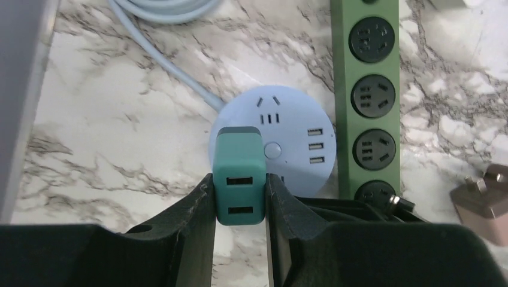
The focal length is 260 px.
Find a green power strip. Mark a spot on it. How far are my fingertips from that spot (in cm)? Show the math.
Where the fingertips would meet: pixel (243, 179), depth ≈ 14.9 cm
Green power strip: pixel (371, 96), depth ≈ 21.1 cm
Forward = object depth − fingertip depth = 21.1 − 14.9 = 6.2 cm
Right of the fingertips ≈ 10.1 cm
Down from the fingertips ≈ -6.0 cm
Total distance = √(forward² + right² + down²) = √(6.2² + 10.1² + (-6.0)²) = 13.3 cm
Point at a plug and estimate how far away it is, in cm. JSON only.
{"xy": [239, 180], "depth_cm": 12.9}
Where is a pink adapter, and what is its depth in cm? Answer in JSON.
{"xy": [486, 204], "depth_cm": 22.1}
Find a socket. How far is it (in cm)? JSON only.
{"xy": [288, 140], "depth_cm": 20.4}
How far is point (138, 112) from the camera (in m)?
0.24
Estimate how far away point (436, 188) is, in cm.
25.7
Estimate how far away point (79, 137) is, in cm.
24.1
